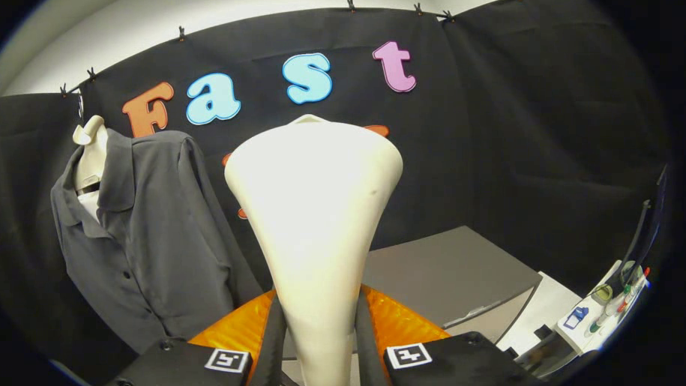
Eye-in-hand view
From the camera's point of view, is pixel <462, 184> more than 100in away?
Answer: nope
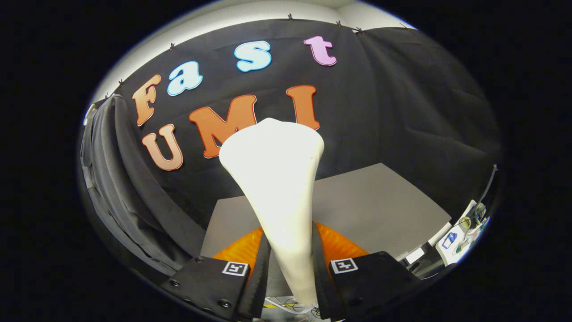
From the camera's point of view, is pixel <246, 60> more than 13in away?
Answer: yep
